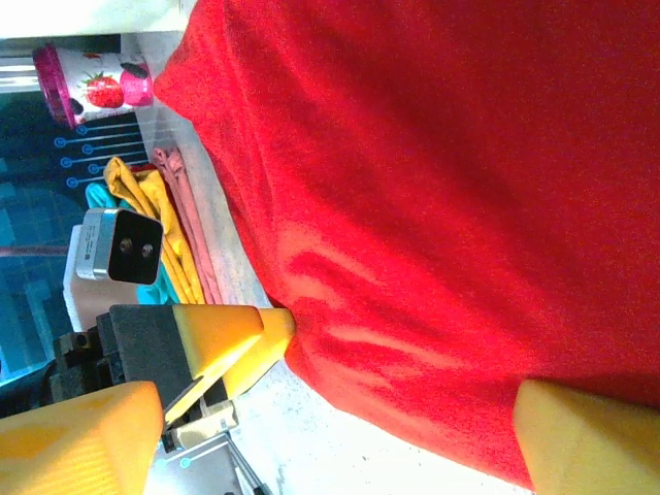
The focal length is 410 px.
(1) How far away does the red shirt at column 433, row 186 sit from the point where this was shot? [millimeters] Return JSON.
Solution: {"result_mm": 95}
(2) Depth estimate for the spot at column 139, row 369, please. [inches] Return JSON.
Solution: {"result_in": 7.0}
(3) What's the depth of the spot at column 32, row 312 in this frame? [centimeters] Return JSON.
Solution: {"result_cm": 67.0}
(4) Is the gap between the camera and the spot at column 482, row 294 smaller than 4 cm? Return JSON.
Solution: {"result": false}
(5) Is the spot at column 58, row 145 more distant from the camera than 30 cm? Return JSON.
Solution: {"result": true}
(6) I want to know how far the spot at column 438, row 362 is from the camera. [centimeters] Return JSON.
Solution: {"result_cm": 11.3}
